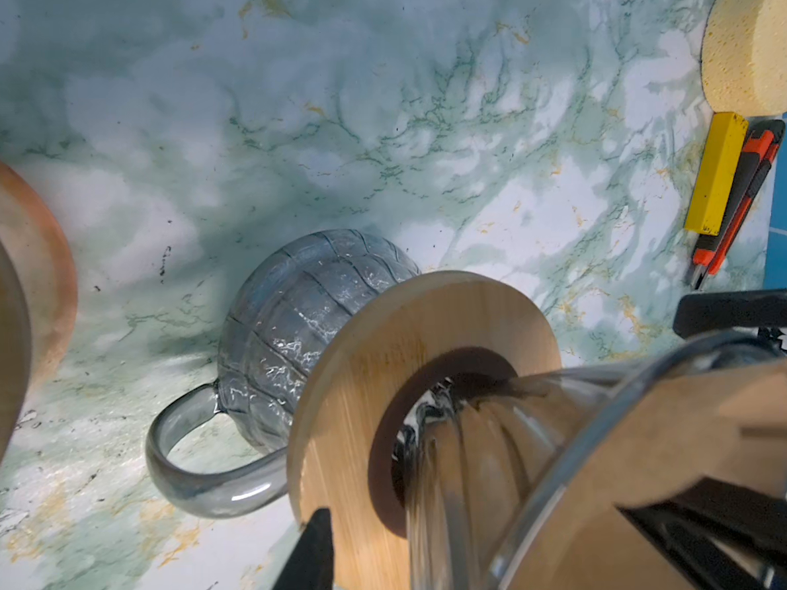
**If the arm drove the camera straight at either of the mug or the yellow bar at the same speed, which would leave less time to stop before impact?**
The mug.

**If the image were flipped top-to-bottom, would the mug lie to the left or right of the yellow bar?**
Left.

**Suppose the robot is aiming for the mug but is positioned above the yellow bar by mistake. To fix this, should it move left or right?**
Left.

**Which of the yellow bar or the mug would a ball rolled straight from the camera at constant speed hit first, if aimed at each in turn?**
The mug.

**With pixel rows counted downward from the top edge, which has the larger row number, the yellow bar or the mug?**
The mug.

